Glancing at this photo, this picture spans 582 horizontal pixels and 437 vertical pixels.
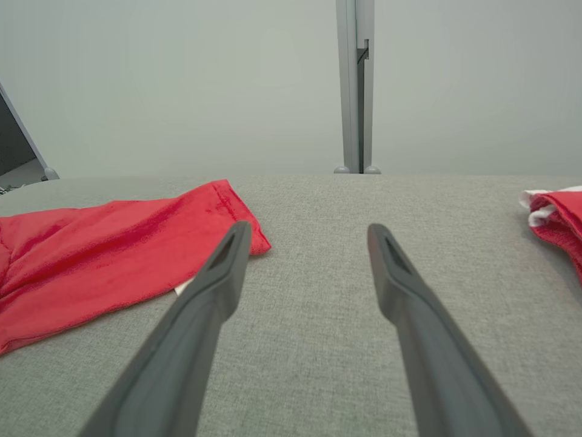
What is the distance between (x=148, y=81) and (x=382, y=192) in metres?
0.65

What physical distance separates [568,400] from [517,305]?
0.06m

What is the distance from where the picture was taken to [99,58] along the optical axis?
717 mm

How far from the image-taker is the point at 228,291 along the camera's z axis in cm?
8.3

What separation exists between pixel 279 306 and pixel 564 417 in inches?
6.55

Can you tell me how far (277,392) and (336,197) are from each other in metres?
0.22

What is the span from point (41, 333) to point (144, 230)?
0.11 m

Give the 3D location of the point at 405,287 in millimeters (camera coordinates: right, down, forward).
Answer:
(30, 18, 76)

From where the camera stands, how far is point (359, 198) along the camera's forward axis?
0.33m

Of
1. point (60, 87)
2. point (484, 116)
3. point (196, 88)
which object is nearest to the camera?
point (484, 116)

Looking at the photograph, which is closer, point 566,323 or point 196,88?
point 566,323

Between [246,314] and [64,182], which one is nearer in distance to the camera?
[246,314]

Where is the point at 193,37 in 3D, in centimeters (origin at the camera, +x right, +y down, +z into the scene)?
(-20.5, -38.1, 63.2)

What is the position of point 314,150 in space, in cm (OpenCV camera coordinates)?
(5.6, -16.1, 69.7)

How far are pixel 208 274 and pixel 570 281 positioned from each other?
0.809 ft

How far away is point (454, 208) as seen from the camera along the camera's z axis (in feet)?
0.94

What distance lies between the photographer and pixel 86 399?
0.581 feet

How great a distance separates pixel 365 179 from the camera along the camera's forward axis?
374mm

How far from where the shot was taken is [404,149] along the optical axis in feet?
2.09

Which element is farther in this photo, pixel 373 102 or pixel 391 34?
pixel 373 102

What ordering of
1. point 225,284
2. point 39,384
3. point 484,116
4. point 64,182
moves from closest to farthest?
point 225,284
point 39,384
point 64,182
point 484,116

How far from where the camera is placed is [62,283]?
0.25m

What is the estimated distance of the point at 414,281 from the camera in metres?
0.08
